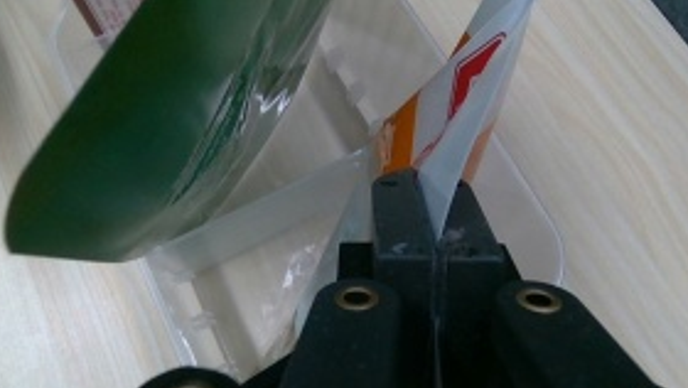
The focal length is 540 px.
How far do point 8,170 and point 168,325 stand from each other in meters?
0.120

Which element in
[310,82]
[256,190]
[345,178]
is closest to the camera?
[345,178]

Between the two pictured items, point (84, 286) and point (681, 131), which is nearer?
point (84, 286)

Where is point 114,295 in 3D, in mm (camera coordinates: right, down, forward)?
(-112, 50, 267)

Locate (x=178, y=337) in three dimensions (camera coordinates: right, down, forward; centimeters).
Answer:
(-7.9, 6.9, 26.1)

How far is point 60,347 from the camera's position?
10.15 inches

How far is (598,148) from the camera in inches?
12.39

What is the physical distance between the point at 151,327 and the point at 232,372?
0.148ft

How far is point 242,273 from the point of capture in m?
0.275

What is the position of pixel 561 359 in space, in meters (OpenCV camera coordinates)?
(0.024, 0.018, 0.059)

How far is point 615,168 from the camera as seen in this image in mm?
311

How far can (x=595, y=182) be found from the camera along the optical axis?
1.007 feet

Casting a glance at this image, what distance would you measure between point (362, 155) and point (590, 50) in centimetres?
19.4

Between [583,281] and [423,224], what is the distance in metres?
0.233

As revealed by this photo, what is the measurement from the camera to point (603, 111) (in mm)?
323

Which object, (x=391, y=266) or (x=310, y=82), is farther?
(x=310, y=82)

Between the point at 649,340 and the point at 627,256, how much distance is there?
1.77 inches

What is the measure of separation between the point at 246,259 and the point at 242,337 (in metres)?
0.039

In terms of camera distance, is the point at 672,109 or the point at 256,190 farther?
the point at 672,109

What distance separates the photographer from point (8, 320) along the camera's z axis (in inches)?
10.23

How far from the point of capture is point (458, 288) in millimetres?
78

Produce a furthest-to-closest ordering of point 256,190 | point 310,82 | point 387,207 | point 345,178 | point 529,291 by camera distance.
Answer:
1. point 310,82
2. point 256,190
3. point 345,178
4. point 387,207
5. point 529,291

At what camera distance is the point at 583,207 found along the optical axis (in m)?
0.301
